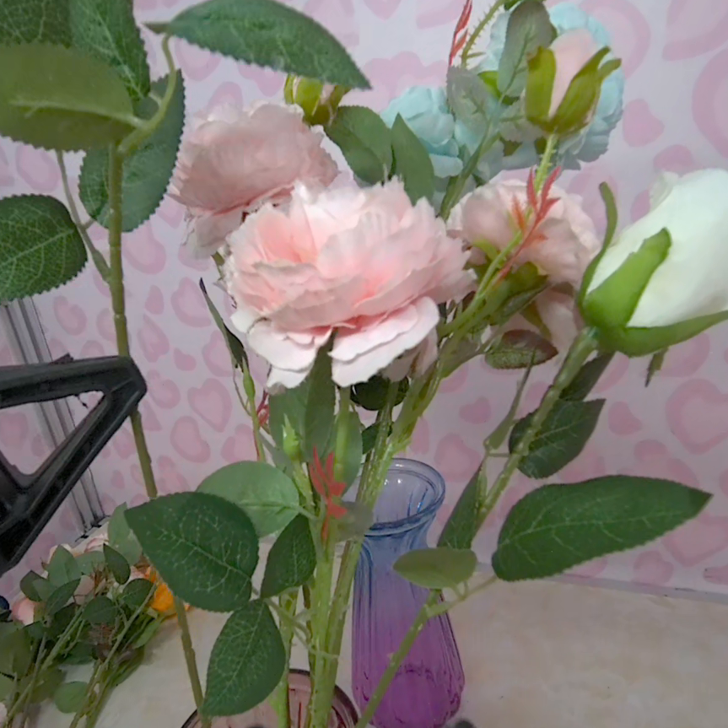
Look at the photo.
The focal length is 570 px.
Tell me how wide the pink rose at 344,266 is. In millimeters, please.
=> My estimate is 65 millimeters.
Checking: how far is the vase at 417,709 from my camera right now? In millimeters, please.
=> Somewhere near 487 millimeters.
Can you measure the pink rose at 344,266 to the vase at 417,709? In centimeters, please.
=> approx 43.1 centimeters
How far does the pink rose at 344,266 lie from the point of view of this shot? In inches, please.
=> Around 6.0 inches.
